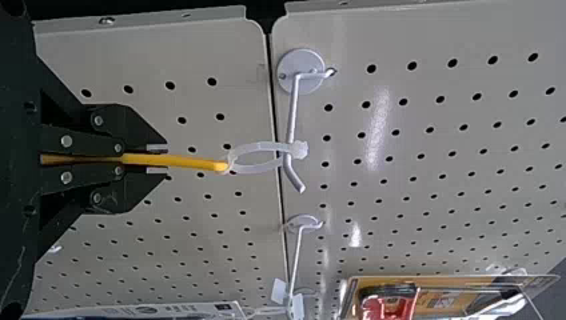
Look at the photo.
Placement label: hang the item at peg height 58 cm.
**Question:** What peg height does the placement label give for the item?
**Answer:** 58 cm

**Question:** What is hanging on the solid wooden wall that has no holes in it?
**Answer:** The wall isn't solid wood; it is a light-coloured pegboard full of holes, with hooks mounted on it.

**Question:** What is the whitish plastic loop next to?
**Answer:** It is next to the upper hook on the pegboard.

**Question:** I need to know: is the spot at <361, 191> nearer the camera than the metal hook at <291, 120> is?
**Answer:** No.

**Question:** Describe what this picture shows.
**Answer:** A dark gripper holds a yellow item with a whitish plastic loop at its end, near hooks on a light-coloured pegboard with some packaged goods along the bottom.

